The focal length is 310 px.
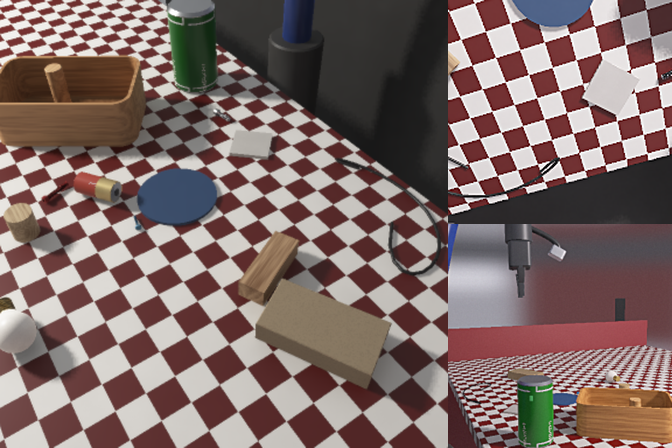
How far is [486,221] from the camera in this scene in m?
0.866

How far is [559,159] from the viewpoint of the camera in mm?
406

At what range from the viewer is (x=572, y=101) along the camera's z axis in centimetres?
38.4

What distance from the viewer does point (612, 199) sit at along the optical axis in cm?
78.5

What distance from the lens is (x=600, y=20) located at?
1.164 ft

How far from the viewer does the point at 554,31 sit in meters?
0.358

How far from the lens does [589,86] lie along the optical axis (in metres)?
0.373

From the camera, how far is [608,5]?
350 mm
